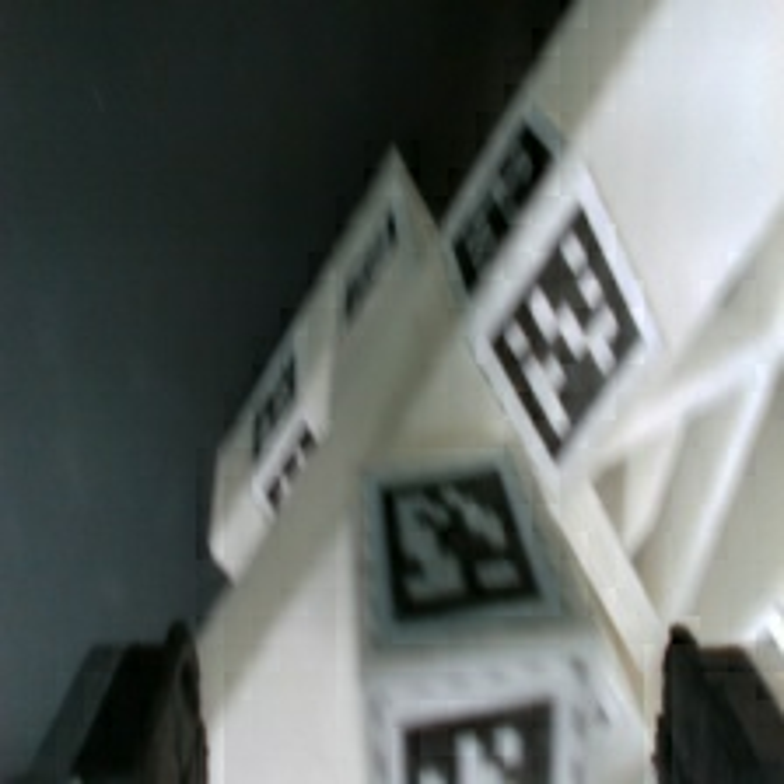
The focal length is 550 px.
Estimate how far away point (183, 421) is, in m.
0.203
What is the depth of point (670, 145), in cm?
9.1
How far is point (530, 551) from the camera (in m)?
0.079
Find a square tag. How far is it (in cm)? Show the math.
Pixel: (456, 544)
Edge pixels: (368, 563), (533, 532)
Apparent span = √((533 − 368)² + (563 − 532)²) = 168 px
Physical span ≈ 2.4 cm
Distance from the camera = focal length × physical span / apparent span = 550 × 2.4 / 168 = 7.9 cm
